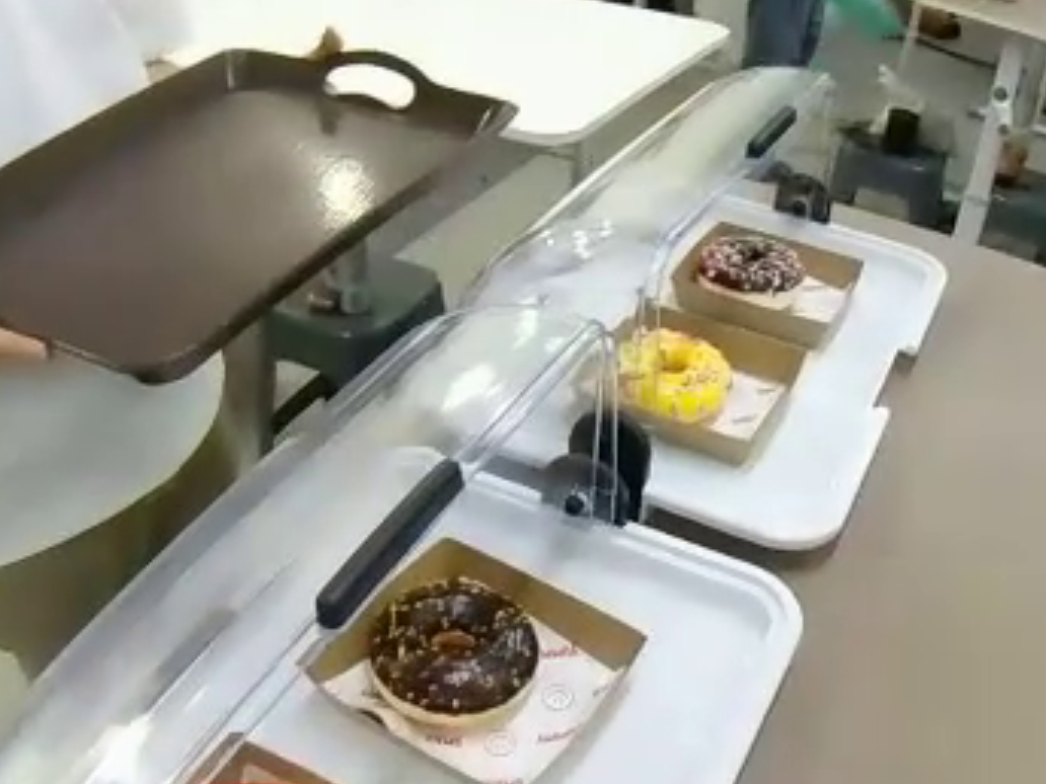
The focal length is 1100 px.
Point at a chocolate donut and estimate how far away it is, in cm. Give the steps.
Location: (454, 648)
Edges: (380, 617), (527, 691)
Apparent size = √((527 − 380)² + (691 − 617)²) = 165 px
Actual size ≈ 8.9 cm
Depth = focal length × actual size ÷ apparent size = 1100 × 8.9 ÷ 165 = 59.3 cm
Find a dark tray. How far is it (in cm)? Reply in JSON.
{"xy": [123, 244], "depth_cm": 58.4}
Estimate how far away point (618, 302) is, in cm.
58.6
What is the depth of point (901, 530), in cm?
74.5
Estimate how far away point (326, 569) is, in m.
0.41
